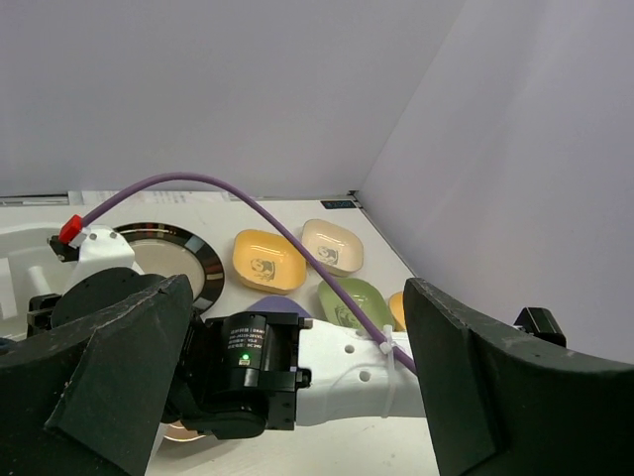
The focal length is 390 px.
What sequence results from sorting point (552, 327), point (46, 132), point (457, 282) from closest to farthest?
point (552, 327) → point (46, 132) → point (457, 282)

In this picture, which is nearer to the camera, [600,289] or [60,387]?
[60,387]

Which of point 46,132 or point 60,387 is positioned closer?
point 60,387

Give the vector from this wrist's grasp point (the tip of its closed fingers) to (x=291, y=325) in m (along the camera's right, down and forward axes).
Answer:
(-0.008, 0.045, 0.137)

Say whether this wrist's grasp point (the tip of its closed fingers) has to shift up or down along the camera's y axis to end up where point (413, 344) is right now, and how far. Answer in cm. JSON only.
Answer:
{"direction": "down", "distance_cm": 1.9}

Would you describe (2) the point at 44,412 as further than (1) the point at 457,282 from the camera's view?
No

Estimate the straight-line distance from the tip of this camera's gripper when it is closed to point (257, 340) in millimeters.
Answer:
136

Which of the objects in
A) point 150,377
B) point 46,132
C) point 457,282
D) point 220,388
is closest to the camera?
point 150,377

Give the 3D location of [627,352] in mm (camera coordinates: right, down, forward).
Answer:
(538, 187, 651)

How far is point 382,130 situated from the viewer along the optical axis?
39.35 inches

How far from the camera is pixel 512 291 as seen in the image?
80.0cm

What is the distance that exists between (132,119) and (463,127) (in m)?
0.677

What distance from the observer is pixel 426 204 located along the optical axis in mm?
956

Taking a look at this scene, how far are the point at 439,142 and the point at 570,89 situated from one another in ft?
0.915

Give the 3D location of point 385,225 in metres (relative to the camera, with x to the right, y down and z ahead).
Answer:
(0.209, -0.044, 1.068)

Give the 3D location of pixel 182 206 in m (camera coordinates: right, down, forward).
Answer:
(-0.264, -0.073, 0.808)

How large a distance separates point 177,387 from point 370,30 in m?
0.766

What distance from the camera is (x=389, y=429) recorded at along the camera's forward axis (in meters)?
0.603

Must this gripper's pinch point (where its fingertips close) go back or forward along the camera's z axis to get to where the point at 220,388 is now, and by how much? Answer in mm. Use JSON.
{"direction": "forward", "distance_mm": 97}

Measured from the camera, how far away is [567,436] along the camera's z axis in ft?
0.190

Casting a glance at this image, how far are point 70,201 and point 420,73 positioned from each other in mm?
802

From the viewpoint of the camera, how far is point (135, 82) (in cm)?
64.5

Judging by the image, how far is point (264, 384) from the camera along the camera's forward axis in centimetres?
24.7

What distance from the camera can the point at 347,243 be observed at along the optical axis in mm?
897

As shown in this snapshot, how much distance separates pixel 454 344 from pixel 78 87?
707mm

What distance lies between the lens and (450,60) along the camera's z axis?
2.830ft

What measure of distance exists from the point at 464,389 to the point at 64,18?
2.238 ft
